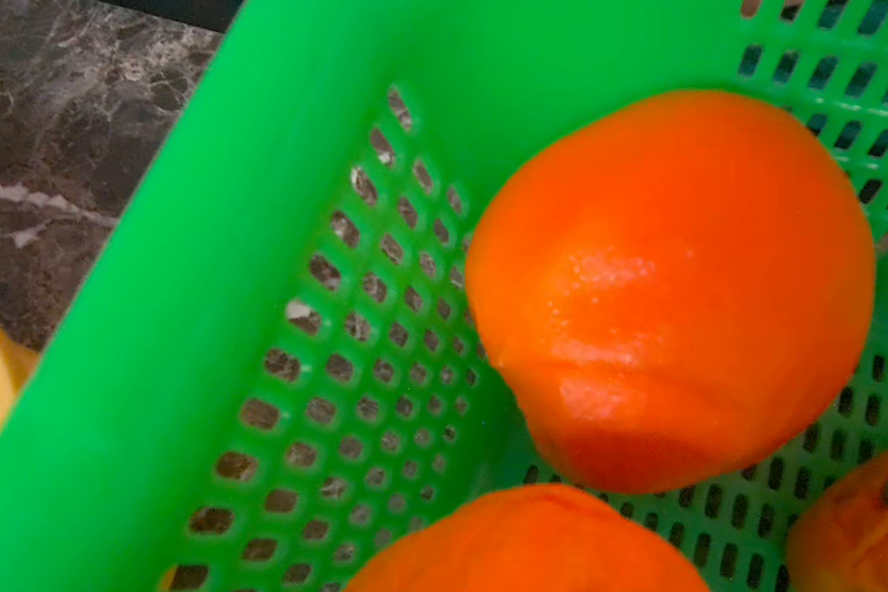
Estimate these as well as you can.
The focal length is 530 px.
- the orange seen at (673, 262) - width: 6.7 cm
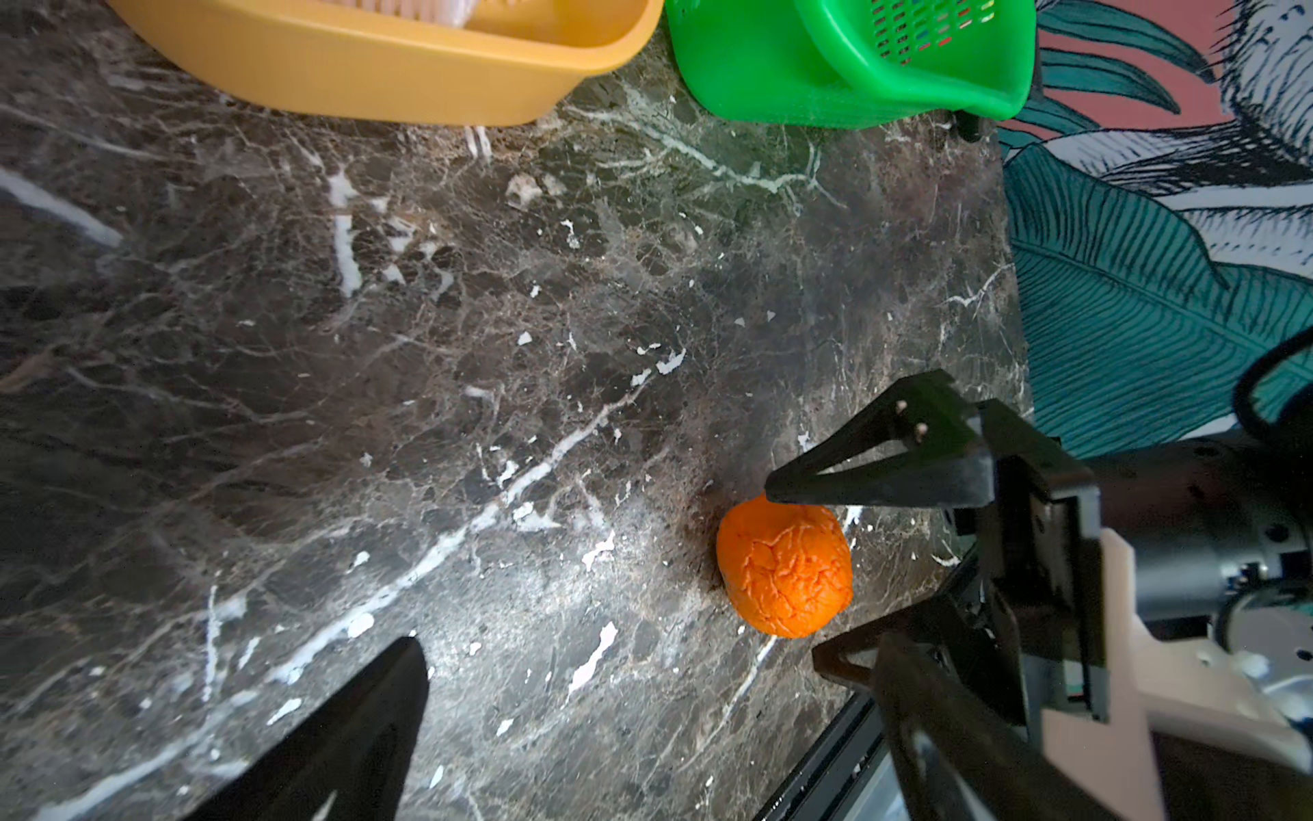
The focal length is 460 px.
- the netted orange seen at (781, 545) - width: 5.3 cm
